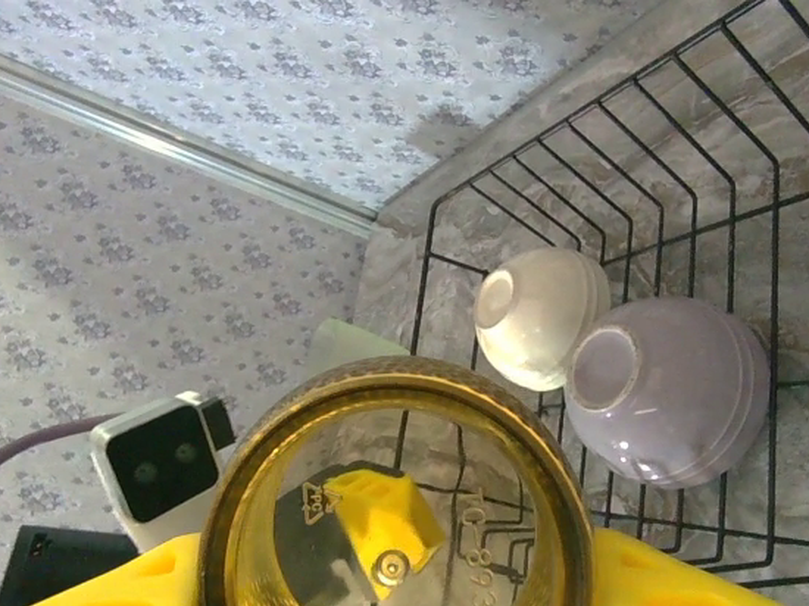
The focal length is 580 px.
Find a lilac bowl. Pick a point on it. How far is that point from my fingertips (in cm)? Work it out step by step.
Where the fingertips would meet: at (395, 571), depth ≈ 9.3 cm
Lilac bowl: at (669, 374), depth ≈ 29.5 cm
Forward = object depth − fingertip depth = 29.5 − 9.3 = 20.2 cm
Right of the fingertips ≈ 14.4 cm
Down from the fingertips ≈ -2.5 cm
Distance = √(forward² + right² + down²) = √(20.2² + 14.4² + (-2.5)²) = 24.9 cm
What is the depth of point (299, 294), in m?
0.934
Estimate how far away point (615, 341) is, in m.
0.317
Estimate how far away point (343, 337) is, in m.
0.656
